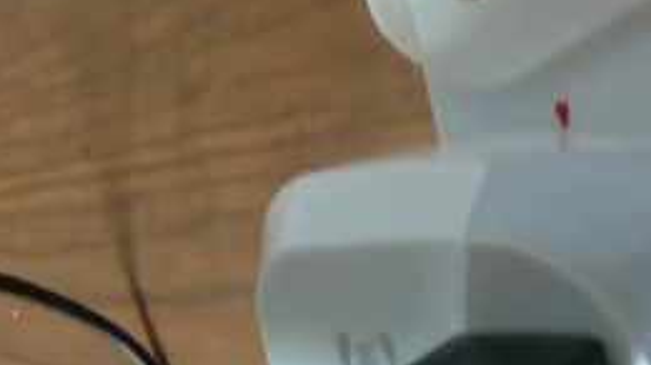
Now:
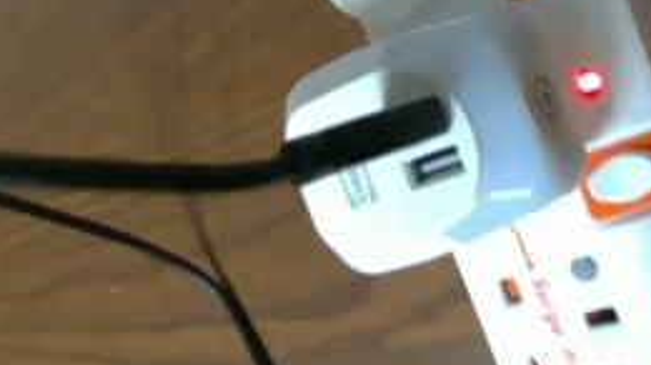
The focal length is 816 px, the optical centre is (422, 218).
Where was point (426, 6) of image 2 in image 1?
[558, 71]
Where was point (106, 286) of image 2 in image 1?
[6, 304]
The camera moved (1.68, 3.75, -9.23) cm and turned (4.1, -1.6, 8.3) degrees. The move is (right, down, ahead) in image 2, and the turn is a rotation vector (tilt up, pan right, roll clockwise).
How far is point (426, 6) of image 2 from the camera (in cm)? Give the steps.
Same point in image 1: (558, 71)
Lens distortion: small
Corrected for the turn = (558, 71) rotated by (-4.1, 1.6, -8.3) degrees = (561, 110)
Disparity in x = 561 − 426 = 135 px
Pixels from centre = 561 − 422 = 139 px
Depth = (focal length × move right − pixels from centre × move ahead) ÷ disparity = (816 × 1.68 − 139 × (-9.23)) ÷ 135 = (1370.88 − (-1282.97)) ÷ 135 = 2653.85 ÷ 135 = 19.7 cm
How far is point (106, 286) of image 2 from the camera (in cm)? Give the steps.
Same point in image 1: (6, 304)
Lens distortion: small
Corrected for the turn = (6, 304) rotated by (-4.1, 1.6, -8.3) degrees = (50, 420)
Disparity in y = 420 − 286 = 134 px
Pixels from centre = 420 − 218 = 202 px
Depth = (focal length × move down − pixels from centre × move ahead) ÷ disparity = (816 × 3.75 − 202 × (-9.23)) ÷ 134 = (3060 − (-1864.46)) ÷ 134 = 4924.46 ÷ 134 = 36.7 cm
